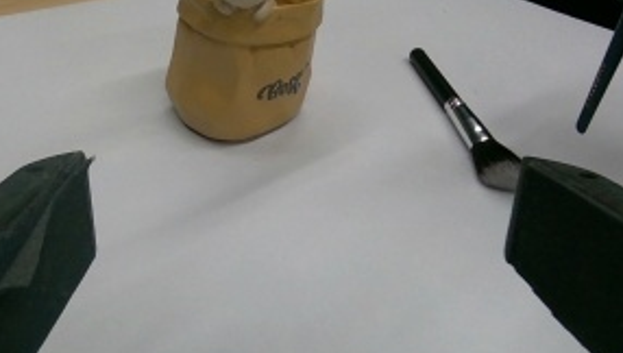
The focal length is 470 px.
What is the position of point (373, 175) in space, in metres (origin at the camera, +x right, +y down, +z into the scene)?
(0.033, -0.001, 0.264)

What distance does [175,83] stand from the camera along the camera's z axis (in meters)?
0.252

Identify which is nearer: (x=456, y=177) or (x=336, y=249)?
(x=336, y=249)

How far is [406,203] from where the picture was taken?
0.251 meters

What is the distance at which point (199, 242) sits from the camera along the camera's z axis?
0.205 m

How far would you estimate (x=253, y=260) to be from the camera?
0.669 feet

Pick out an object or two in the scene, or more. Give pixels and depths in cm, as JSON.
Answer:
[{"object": "black make-up brush", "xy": [458, 120], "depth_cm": 30.6}]

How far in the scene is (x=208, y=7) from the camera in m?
0.216

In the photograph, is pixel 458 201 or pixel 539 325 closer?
pixel 539 325

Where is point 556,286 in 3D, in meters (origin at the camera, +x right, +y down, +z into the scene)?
(0.041, 0.018, 0.086)

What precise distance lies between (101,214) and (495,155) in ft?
0.680

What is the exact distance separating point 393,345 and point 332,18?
313 millimetres

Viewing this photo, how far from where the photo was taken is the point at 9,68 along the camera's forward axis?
279mm

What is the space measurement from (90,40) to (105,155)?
0.136 metres

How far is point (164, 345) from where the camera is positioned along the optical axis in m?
0.167

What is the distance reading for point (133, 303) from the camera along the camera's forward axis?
17.7cm

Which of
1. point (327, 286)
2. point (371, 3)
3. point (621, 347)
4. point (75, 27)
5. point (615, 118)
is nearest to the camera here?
point (621, 347)

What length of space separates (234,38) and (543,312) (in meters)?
0.182
